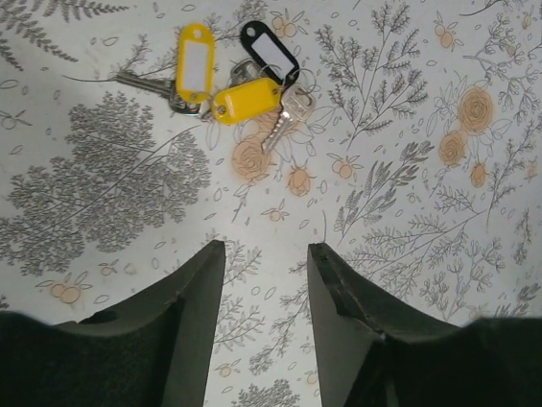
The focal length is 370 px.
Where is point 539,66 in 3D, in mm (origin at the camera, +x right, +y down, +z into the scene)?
(246, -125, 336)

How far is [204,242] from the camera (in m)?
0.250

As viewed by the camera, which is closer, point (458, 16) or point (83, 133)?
point (83, 133)

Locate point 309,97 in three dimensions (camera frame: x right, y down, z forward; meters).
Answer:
(0.027, -0.074, 0.261)

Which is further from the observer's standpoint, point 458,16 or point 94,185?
point 458,16

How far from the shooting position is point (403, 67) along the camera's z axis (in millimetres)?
286

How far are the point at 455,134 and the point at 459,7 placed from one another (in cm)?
10.2

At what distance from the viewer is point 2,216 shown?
0.209m

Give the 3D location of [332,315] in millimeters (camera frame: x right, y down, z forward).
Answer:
(14, 26, 87)

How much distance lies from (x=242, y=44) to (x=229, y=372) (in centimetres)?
22.7

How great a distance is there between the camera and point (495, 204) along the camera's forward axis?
1.106ft

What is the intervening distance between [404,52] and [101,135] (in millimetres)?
227

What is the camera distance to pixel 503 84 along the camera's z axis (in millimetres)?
324

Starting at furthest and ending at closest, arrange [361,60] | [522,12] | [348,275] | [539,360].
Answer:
[522,12] > [361,60] > [348,275] > [539,360]

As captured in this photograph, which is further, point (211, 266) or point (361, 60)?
point (361, 60)

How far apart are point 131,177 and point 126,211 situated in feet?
0.071

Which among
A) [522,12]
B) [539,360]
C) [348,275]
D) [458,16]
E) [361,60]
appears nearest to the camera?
[539,360]

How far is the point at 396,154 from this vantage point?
29.4cm

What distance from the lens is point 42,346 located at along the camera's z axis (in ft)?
0.120

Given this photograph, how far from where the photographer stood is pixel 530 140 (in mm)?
343

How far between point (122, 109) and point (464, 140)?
10.70 inches

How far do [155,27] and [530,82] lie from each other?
32.5 centimetres

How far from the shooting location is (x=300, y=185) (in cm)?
26.9
